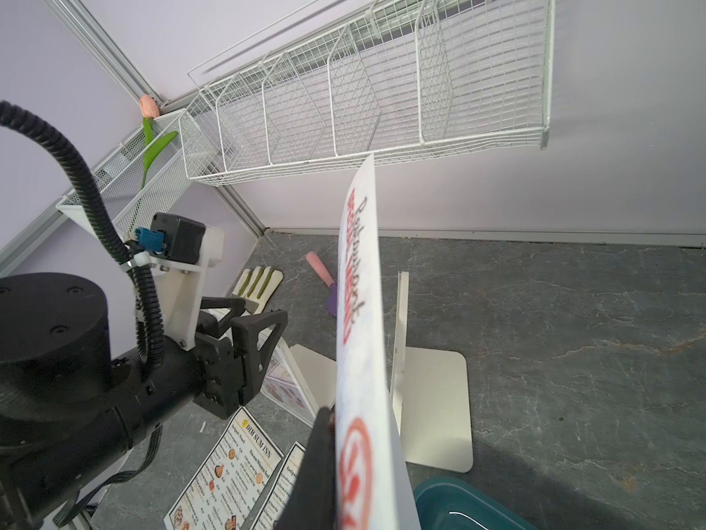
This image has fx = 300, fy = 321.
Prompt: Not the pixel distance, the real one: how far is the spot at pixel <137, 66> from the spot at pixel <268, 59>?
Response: 14.8 inches

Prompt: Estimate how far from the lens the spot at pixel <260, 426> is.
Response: 21.1 inches

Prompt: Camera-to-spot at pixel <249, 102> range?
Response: 21.5 inches

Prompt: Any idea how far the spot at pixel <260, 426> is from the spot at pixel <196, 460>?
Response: 5.6 inches

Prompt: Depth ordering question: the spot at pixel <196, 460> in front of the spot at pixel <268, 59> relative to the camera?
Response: no

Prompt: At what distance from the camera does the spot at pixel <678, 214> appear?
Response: 17.4 inches

